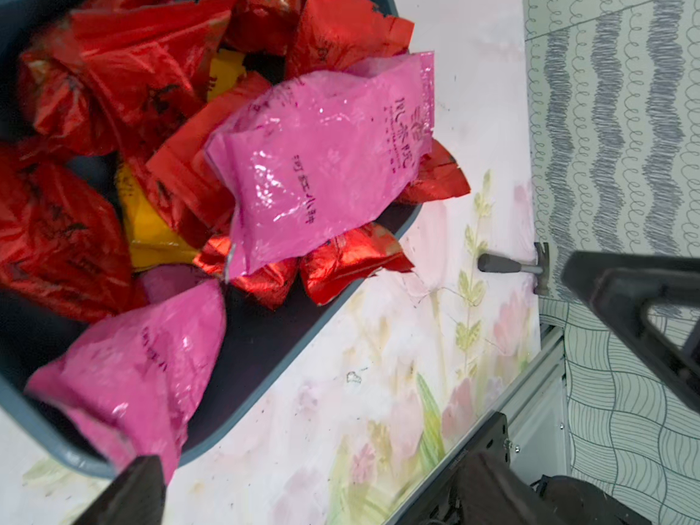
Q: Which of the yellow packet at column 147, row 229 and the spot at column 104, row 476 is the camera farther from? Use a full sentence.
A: The yellow packet at column 147, row 229 is the more distant one.
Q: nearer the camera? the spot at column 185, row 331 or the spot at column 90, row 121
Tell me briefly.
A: The closer one is the spot at column 90, row 121.
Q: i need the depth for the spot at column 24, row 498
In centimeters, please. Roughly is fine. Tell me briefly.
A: I'd say 18 cm.
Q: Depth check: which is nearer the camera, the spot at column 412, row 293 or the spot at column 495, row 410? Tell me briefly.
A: I'd say the spot at column 412, row 293.
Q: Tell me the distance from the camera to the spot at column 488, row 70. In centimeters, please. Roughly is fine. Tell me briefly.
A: I'd say 45 cm.
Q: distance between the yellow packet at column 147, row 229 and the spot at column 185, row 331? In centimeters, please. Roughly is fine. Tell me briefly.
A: ~5 cm
